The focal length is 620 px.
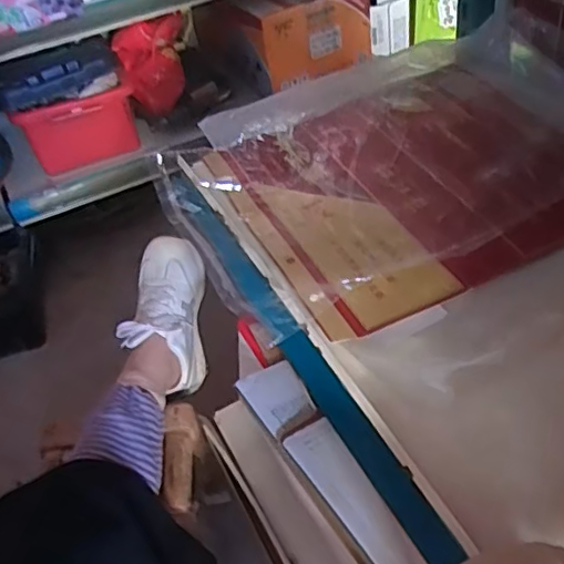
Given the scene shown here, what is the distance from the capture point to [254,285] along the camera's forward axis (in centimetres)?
46.2

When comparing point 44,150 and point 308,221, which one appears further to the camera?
point 44,150

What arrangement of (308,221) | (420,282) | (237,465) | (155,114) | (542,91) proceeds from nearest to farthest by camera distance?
(420,282)
(308,221)
(542,91)
(237,465)
(155,114)

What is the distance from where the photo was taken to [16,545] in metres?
0.649

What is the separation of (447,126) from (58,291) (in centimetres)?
99.2

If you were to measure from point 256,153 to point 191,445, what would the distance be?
422 millimetres

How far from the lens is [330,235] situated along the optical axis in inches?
19.73

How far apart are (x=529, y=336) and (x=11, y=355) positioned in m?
1.088

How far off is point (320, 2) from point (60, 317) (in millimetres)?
899

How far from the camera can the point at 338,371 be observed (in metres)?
0.390

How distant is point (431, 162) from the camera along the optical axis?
1.764 ft

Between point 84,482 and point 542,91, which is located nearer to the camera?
point 542,91

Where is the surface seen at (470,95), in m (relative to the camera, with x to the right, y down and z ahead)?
(0.184, -0.182, 0.604)

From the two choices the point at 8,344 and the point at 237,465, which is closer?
the point at 237,465

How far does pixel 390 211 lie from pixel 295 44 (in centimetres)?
103.2

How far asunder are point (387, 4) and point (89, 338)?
114.5cm

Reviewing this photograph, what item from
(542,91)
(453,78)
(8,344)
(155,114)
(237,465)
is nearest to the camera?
(542,91)

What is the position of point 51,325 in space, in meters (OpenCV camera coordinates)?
(-0.468, 0.089, 1.299)

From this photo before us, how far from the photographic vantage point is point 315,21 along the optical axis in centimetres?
144.0

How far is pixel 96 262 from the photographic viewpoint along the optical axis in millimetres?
1385

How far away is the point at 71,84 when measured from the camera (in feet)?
4.362

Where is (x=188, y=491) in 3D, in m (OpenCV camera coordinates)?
(-0.113, 0.254, 0.757)

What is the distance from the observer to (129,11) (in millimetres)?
1249
